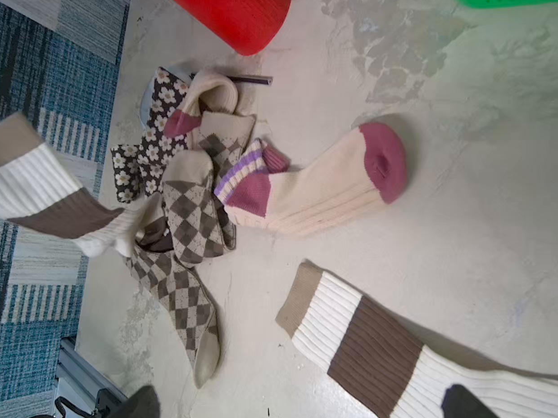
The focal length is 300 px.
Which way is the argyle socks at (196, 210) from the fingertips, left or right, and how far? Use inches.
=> 5.2 inches left
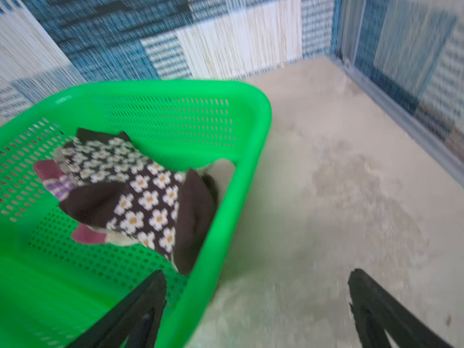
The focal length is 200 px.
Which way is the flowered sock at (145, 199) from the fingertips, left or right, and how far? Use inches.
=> 4.8 inches left
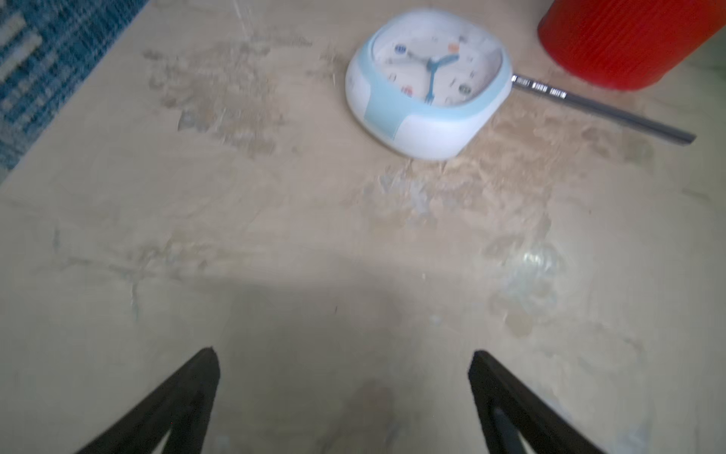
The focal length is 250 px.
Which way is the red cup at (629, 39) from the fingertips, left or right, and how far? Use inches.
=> 7.7 inches right
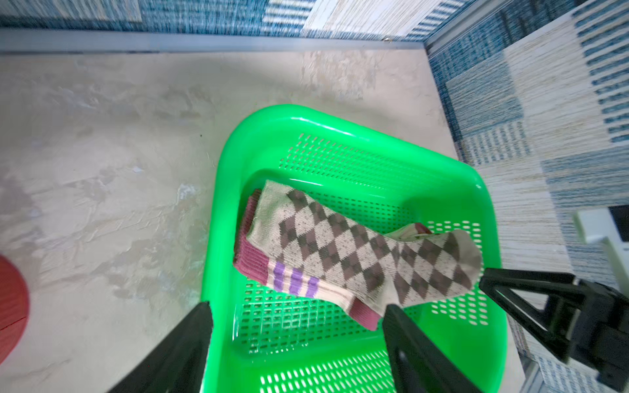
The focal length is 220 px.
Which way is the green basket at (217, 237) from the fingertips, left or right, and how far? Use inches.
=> 2.2 inches left
